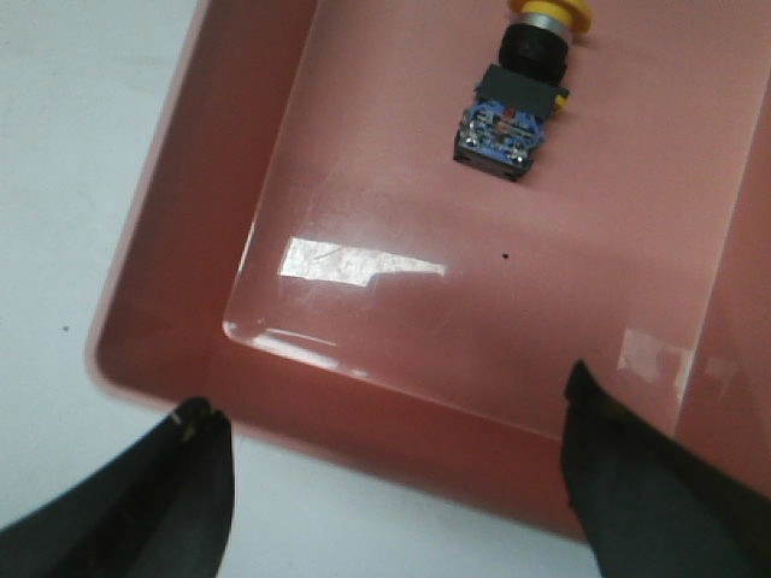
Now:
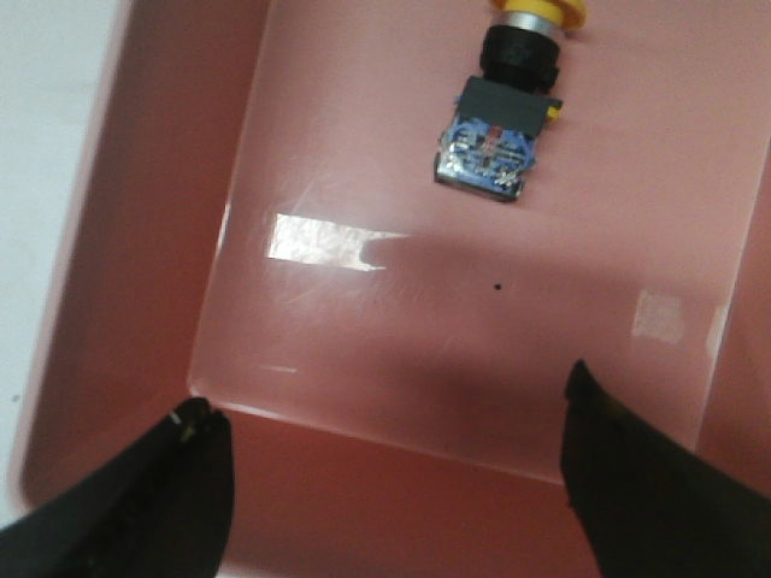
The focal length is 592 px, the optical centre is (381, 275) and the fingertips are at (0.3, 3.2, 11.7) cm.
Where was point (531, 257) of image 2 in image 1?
[537, 231]
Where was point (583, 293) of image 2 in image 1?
[583, 267]
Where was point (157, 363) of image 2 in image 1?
[197, 305]
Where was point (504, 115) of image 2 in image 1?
[518, 99]
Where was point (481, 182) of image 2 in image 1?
[495, 156]
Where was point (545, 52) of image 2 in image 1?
[555, 48]
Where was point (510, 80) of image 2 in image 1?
[524, 70]
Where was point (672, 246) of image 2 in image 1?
[663, 230]
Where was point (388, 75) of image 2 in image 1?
[417, 64]
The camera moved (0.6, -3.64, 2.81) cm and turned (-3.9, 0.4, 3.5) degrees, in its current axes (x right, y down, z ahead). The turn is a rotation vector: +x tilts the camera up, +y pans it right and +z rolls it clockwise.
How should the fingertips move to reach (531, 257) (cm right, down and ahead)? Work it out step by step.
Same point in image 1: (537, 231)
Lens distortion: small
Without the rotation = (537, 231) rotated by (3.9, -0.4, -3.5) degrees = (530, 181)
Disparity in y = 181 − 257 = -76 px
Pixels from centre = 181 − 275 = -94 px
Depth = (focal length × move down − pixels from centre × move ahead) ÷ disparity = (592 × (-3.64) − (-94) × 2.81) ÷ (-76) = (-2154.88 − (-264.14)) ÷ (-76) = -1890.74 ÷ (-76) = 24.9 cm
Right of the camera = (x − centre x) × depth ÷ focal length = (531 − 381) × 24.9 ÷ 592 = 6.3 cm
Down from the camera = (y − centre y) × depth ÷ focal length = (257 − 275) × 24.9 ÷ 592 = -0.8 cm
Offset = (right, down, depth) − fingertips = (6.3, -0.8, 24.9) − (0.3, 3.2, 11.7) = (6.0, -4.0, 13.2) cm
Would closing now pinch that exact spot? no
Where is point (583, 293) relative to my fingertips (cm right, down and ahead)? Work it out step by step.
Same point in image 1: (583, 267)
Lens distortion: small
Without the rotation = (583, 267) rotated by (3.9, -0.4, -3.5) degrees = (577, 214)
Disparity in y = 214 − 293 = -79 px
Pixels from centre = 214 − 275 = -61 px
Depth = (focal length × move down − pixels from centre × move ahead) ÷ disparity = (592 × (-3.64) − (-61) × 2.81) ÷ (-79) = (-2154.88 − (-171.41)) ÷ (-79) = -1983.47 ÷ (-79) = 25.1 cm
Right of the camera = (x − centre x) × depth ÷ focal length = (583 − 381) × 25.1 ÷ 592 = 8.6 cm
Down from the camera = (y − centre y) × depth ÷ focal length = (293 − 275) × 25.1 ÷ 592 = 0.8 cm
Offset = (right, down, depth) − fingertips = (8.6, 0.8, 25.1) − (0.3, 3.2, 11.7) = (8.3, -2.4, 13.4) cm
Would closing now pinch that exact spot? no
